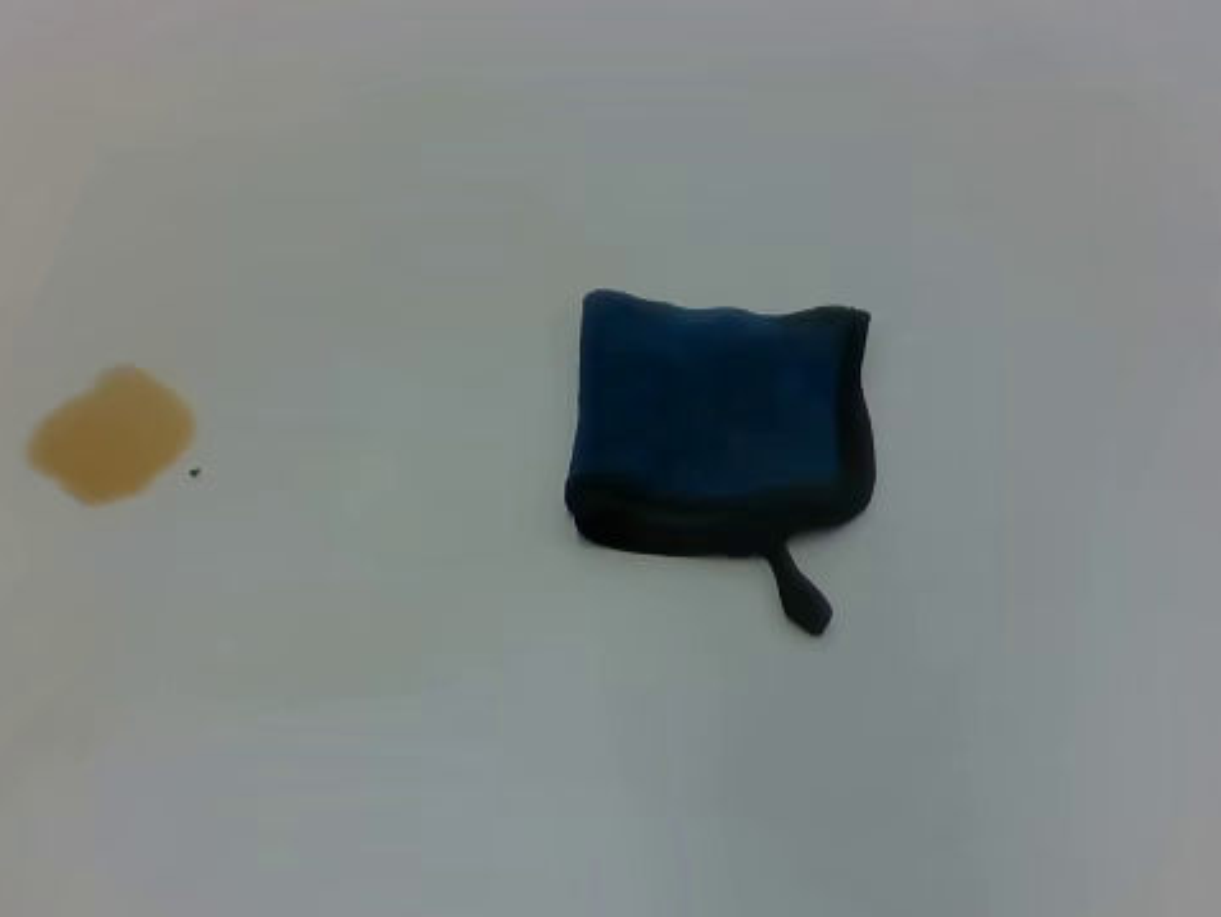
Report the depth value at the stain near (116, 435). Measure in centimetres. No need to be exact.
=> ~60 cm
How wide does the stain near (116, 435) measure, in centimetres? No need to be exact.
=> ~6 cm
